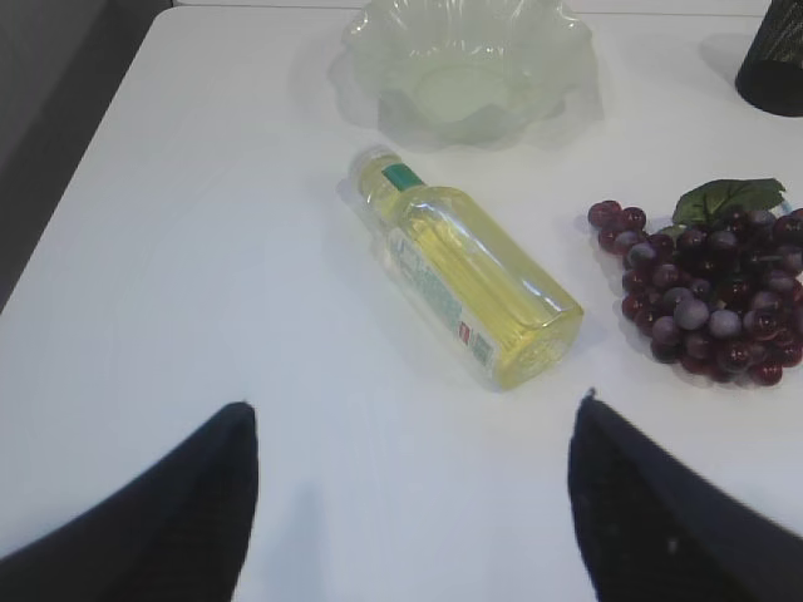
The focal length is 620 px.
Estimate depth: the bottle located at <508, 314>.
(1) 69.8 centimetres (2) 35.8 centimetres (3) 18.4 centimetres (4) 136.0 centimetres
(2)
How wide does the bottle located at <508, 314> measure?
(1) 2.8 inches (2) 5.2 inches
(1)
